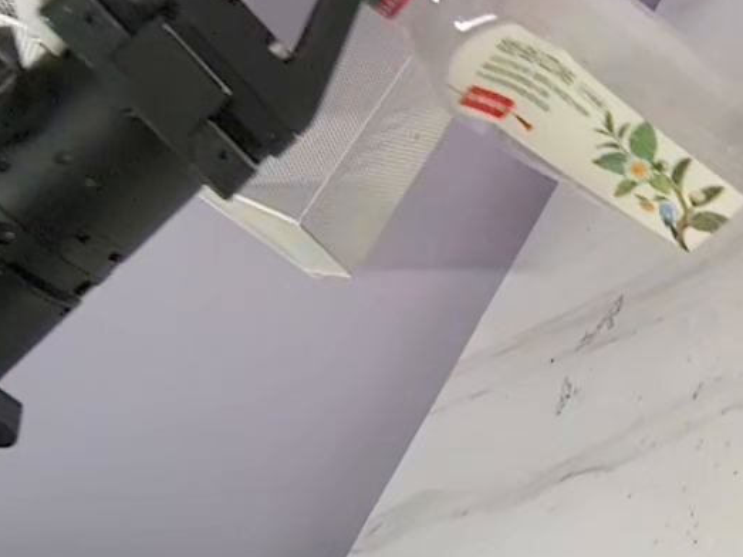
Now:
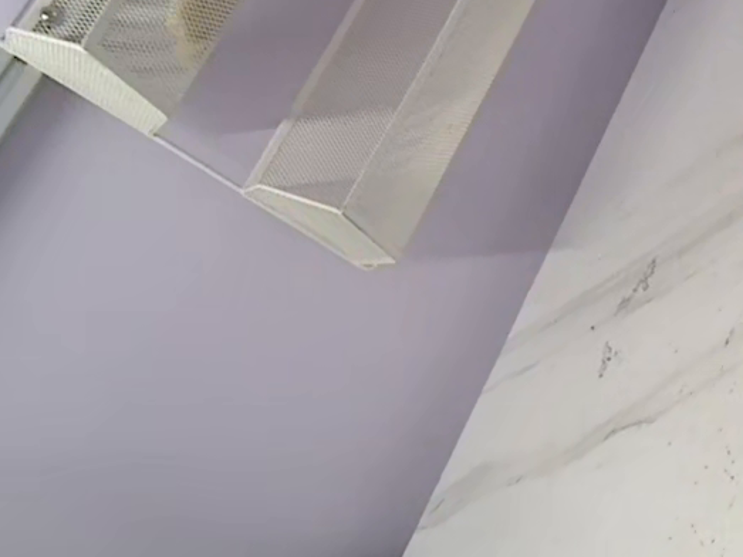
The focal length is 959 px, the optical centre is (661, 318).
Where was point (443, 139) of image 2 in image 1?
[411, 154]
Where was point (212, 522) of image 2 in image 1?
[131, 532]
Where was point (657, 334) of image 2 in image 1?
[620, 377]
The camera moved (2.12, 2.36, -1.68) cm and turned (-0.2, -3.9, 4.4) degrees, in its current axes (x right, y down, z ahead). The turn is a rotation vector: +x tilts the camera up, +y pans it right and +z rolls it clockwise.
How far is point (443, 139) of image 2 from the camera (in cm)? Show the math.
In image 1: (411, 154)
Lens distortion: small, but non-square pixels can throw off triangulation
Depth ≈ 69.0 cm
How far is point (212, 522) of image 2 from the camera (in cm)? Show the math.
In image 1: (131, 532)
Lens distortion: small, but non-square pixels can throw off triangulation
Depth ≈ 73.3 cm
